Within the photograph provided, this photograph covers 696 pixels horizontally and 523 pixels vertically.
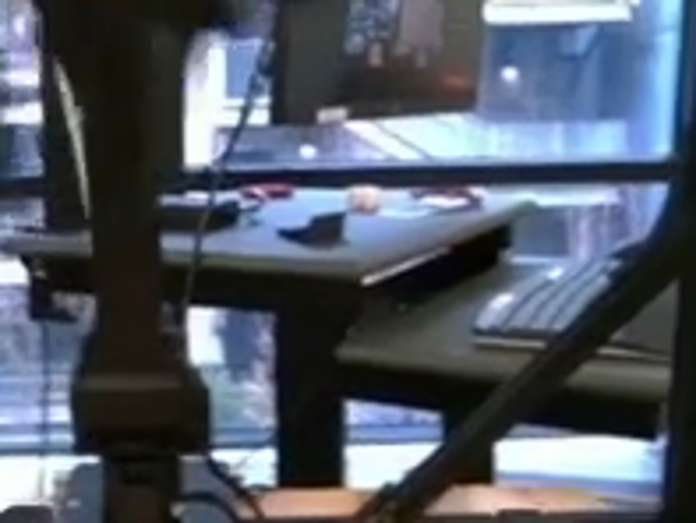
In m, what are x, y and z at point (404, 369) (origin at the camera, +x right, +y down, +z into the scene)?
(0.048, 0.102, 1.084)

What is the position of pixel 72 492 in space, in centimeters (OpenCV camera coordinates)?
(-20.6, 17.2, 82.1)

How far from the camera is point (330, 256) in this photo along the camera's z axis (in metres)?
1.173

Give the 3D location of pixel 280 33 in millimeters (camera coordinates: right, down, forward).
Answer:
(-69, -215, 1113)

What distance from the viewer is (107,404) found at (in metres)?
0.692

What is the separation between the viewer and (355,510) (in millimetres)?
823

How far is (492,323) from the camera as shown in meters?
1.172

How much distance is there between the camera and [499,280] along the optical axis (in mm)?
1360

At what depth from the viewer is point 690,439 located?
76.6cm

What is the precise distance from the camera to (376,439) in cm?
114.9

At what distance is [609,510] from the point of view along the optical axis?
82.6 cm

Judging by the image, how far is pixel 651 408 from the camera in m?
1.006
